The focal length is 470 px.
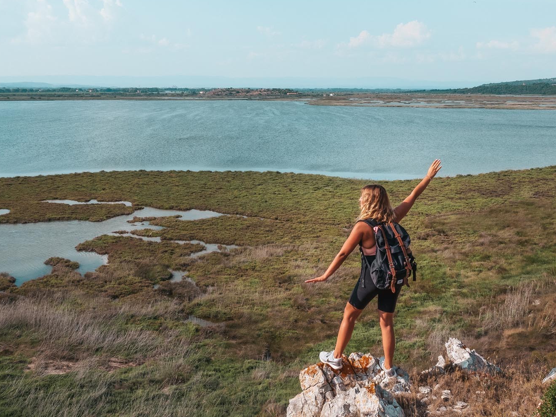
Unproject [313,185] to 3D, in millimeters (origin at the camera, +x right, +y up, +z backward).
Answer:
(3333, 2107, -43220)

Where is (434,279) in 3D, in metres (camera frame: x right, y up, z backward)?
(6.58, -2.99, -19.34)

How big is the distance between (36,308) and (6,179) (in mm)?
34811

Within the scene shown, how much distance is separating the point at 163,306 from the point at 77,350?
14.3 ft

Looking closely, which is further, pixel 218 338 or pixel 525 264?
pixel 525 264

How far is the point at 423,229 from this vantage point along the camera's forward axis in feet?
91.5

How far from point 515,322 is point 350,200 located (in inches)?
923

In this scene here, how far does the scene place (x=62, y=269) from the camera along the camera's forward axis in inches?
899

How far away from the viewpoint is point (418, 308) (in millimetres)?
16339

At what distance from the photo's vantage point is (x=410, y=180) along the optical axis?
148 feet

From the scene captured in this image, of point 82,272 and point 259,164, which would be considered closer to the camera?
point 82,272

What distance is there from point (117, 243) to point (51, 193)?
57.2 ft

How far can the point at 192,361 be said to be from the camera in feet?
42.9

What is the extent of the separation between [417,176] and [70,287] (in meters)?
37.9

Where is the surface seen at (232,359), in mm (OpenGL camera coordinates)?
(-1254, -4283, -13557)

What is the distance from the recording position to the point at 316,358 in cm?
1312

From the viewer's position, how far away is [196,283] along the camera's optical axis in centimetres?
2087

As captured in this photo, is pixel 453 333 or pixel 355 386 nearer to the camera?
pixel 355 386

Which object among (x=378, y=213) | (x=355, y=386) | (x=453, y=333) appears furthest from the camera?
(x=453, y=333)

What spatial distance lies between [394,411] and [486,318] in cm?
946

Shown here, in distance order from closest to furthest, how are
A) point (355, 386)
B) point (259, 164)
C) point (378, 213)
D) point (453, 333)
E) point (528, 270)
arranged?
1. point (378, 213)
2. point (355, 386)
3. point (453, 333)
4. point (528, 270)
5. point (259, 164)

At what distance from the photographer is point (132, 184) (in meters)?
44.4

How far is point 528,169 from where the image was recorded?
47203mm
